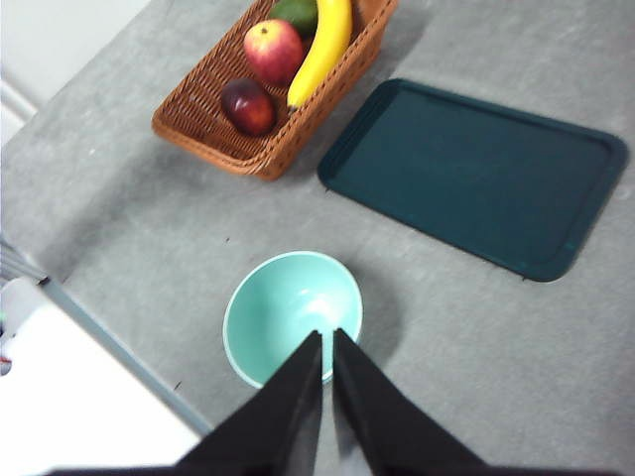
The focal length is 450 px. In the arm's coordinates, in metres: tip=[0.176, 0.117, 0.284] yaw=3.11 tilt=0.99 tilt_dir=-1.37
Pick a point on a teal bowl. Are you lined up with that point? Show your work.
Teal bowl: at (292, 313)
Going straight down, the gripper lands at: (440, 462)
Error right in the image ≈ -0.118 m
Error up in the image ≈ 0.126 m
Image right, in the arm's axes = (cos(yaw), sin(yaw)) = (cos(3.11), sin(3.11)) = (-1.000, 0.032)
Image up, in the arm's axes = (-sin(yaw), cos(yaw)) = (-0.032, -1.000)
Move = error right * image right + error up * image up = -0.118 * (-1.000, 0.032) + 0.126 * (-0.032, -1.000) = (0.114, -0.130) m
Goal = tip + move = (0.176, 0.117) + (0.114, -0.130) = (0.290, -0.013) m
Distance to move = sqrt(0.114^2 + (-0.130)^2) = 0.173 m
Lined up (within 0.02 m)? 0.173 >= 0.02, so no
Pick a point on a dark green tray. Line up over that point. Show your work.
Dark green tray: at (477, 174)
Going straight down, the gripper lands at: (440, 462)
Error right in the image ≈ 0.070 m
Error up in the image ≈ 0.245 m
Image right, in the arm's axes = (cos(yaw), sin(yaw)) = (cos(3.11), sin(3.11)) = (-1.000, 0.032)
Image up, in the arm's axes = (-sin(yaw), cos(yaw)) = (-0.032, -1.000)
Move = error right * image right + error up * image up = 0.070 * (-1.000, 0.032) + 0.245 * (-0.032, -1.000) = (-0.078, -0.243) m
Goal = tip + move = (0.176, 0.117) + (-0.078, -0.243) = (0.098, -0.126) m
Distance to move = sqrt((-0.078)^2 + (-0.243)^2) = 0.255 m
Lined up to begin with (within 0.02 m)? 0.255 >= 0.02, so no
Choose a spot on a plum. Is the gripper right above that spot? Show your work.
Plum: at (248, 106)
Going straight down, the gripper lands at: (440, 462)
Error right in the image ≈ -0.154 m
Error up in the image ≈ 0.351 m
Image right, in the arm's axes = (cos(yaw), sin(yaw)) = (cos(3.11), sin(3.11)) = (-1.000, 0.032)
Image up, in the arm's axes = (-sin(yaw), cos(yaw)) = (-0.032, -1.000)
Move = error right * image right + error up * image up = -0.154 * (-1.000, 0.032) + 0.351 * (-0.032, -1.000) = (0.143, -0.356) m
Goal = tip + move = (0.176, 0.117) + (0.143, -0.356) = (0.319, -0.239) m
Distance to move = sqrt(0.143^2 + (-0.356)^2) = 0.384 m
Lined up (within 0.02 m)? 0.384 >= 0.02, so no
